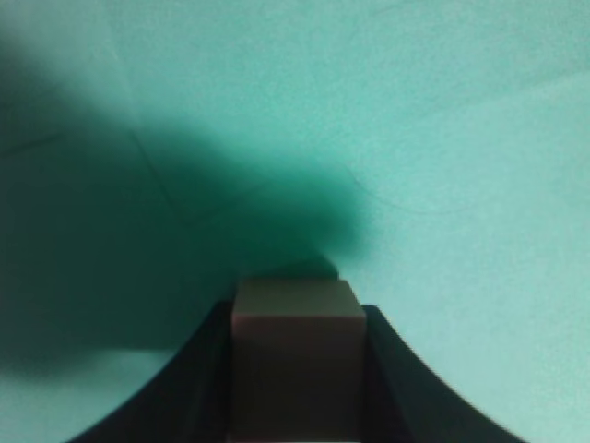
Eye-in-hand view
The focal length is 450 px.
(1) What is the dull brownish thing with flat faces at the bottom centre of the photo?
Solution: It looks like a block, sitting between the dark gripper fingers.
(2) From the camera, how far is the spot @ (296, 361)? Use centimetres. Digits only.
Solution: 9.7
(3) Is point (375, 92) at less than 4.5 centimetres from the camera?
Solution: no
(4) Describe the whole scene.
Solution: A close view looks down on a creased green surface, with a dark shadow across the left side. At the bottom centre, a dull brown block sits between dark gripper fingers. Nothing else stands out on the surface.
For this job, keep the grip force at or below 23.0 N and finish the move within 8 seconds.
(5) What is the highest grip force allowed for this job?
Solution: 23.0 N
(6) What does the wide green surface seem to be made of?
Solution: It seems to be covered in cloth with some creases in it.
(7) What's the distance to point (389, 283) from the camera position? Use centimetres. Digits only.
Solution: 12.3
